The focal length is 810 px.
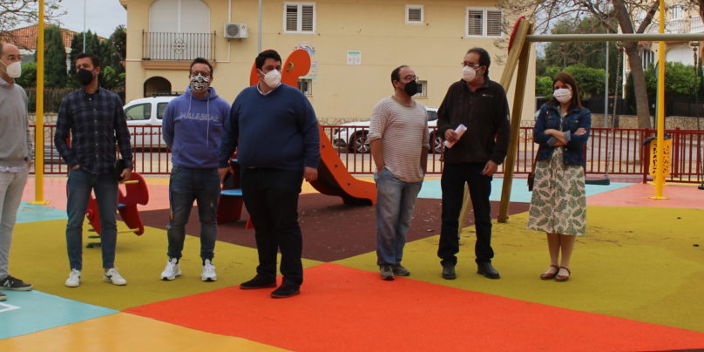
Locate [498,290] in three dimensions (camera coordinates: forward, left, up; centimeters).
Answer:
(689, -120, -94)

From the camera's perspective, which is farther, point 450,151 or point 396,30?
point 396,30

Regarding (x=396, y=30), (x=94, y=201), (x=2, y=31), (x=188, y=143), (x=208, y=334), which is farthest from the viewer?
(x=396, y=30)

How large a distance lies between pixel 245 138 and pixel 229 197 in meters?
3.57

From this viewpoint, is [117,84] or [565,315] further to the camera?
[117,84]

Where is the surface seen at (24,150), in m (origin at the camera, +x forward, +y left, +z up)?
(6.31, 2.60, 0.20)

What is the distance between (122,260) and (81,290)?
4.16 feet

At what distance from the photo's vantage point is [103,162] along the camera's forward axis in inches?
257

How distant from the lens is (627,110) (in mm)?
50344

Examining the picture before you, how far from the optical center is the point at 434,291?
6.78 metres

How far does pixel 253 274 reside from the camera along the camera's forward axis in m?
7.33

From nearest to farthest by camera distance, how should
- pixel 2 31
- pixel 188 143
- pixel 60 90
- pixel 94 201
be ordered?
pixel 188 143
pixel 94 201
pixel 2 31
pixel 60 90

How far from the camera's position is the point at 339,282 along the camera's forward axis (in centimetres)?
702

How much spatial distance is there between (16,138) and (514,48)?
16.2 ft

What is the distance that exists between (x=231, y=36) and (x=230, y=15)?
0.86 m

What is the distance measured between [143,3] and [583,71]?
116ft

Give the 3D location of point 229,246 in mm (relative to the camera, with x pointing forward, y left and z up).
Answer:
(8654, 1307, -746)

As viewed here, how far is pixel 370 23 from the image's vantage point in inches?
1216

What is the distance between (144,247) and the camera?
27.9ft

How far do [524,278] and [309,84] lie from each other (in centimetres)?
2414

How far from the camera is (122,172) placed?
6633 mm

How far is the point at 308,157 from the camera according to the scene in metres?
6.45

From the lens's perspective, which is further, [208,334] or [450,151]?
[450,151]
